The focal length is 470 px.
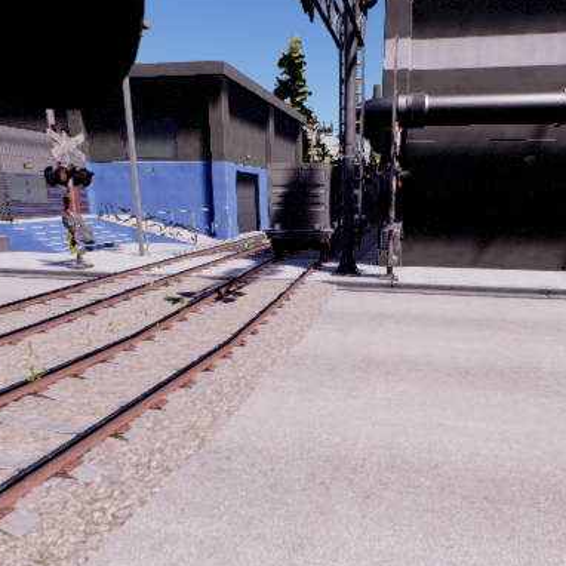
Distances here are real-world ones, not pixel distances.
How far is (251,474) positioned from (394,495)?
66.2 inches

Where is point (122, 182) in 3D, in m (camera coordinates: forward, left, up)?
(34.65, 10.87, 6.69)

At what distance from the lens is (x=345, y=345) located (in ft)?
33.3

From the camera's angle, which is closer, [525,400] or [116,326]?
[525,400]

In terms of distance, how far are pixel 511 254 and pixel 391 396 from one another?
13.5 metres

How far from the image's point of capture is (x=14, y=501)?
4914 millimetres

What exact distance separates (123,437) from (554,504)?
514 cm

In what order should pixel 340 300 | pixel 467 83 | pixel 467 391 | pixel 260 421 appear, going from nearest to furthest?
pixel 260 421
pixel 467 391
pixel 340 300
pixel 467 83

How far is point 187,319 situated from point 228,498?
24.1ft

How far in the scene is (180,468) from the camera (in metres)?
5.62

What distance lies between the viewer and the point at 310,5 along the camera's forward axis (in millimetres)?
14133

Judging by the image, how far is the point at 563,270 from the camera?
1789 centimetres

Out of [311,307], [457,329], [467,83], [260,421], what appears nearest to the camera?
[260,421]

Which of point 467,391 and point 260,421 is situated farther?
point 467,391

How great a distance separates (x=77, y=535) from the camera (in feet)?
14.7

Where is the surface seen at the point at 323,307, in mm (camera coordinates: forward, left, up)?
(13536, -1199, -742)

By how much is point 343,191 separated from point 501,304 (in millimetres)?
6878

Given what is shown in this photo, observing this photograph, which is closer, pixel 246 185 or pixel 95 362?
pixel 95 362

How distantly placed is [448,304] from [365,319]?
318 cm

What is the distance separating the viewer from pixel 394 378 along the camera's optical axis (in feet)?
27.0

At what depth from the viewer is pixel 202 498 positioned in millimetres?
5069

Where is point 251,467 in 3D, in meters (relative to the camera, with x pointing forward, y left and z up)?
(5.62, 0.38, -2.24)

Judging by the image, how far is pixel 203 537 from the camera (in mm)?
4469
